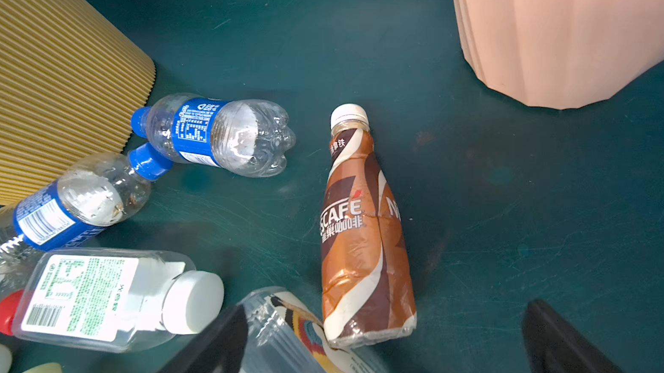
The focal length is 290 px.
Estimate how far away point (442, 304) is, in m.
0.20
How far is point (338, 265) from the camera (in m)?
0.17
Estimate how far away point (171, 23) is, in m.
0.39
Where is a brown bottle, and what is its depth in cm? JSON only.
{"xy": [368, 302], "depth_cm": 15.7}
